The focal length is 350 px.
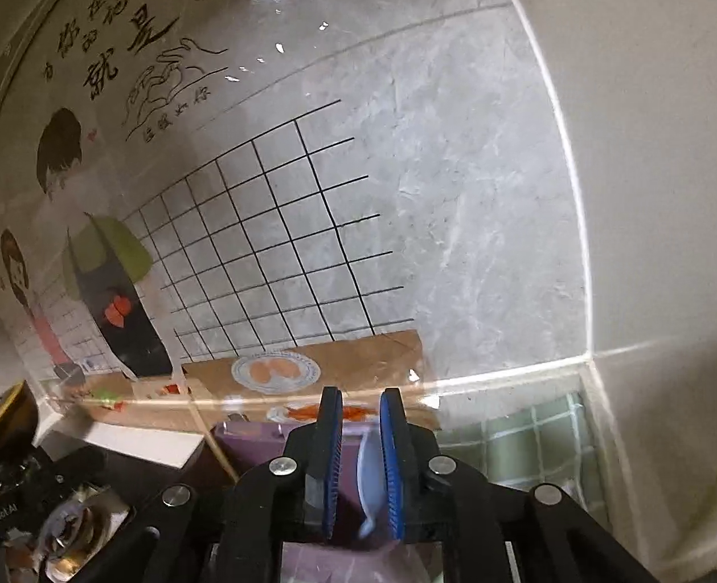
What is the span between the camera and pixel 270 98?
23.3 centimetres

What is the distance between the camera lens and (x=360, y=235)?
267 millimetres

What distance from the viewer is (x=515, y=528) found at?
5.9cm

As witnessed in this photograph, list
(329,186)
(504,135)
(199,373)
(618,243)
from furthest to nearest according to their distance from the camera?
(199,373)
(329,186)
(504,135)
(618,243)

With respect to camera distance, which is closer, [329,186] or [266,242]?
[329,186]

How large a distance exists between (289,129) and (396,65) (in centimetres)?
9.3

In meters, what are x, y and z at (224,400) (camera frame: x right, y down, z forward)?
(-0.171, 0.137, 0.407)

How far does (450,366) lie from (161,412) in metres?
0.441

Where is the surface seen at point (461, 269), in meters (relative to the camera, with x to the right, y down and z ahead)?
(0.078, -0.017, 0.257)

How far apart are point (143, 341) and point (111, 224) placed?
16.6cm

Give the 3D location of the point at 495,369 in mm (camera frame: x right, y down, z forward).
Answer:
(121, 68, 287)

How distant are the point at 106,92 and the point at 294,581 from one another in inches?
19.74

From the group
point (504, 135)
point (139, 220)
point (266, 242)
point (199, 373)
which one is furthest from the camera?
point (199, 373)

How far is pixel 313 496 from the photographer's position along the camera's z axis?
2.84 inches

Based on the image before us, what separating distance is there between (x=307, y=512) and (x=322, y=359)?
0.871 ft

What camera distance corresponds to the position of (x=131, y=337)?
41.6cm

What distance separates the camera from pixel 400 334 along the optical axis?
0.296 m

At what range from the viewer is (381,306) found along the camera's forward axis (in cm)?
29.0

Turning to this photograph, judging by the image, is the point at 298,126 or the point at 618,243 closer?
the point at 618,243

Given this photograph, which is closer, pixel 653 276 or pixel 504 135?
pixel 653 276

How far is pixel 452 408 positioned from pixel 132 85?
1.454ft

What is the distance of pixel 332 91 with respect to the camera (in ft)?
0.725

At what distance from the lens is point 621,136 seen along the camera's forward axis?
4.62 inches
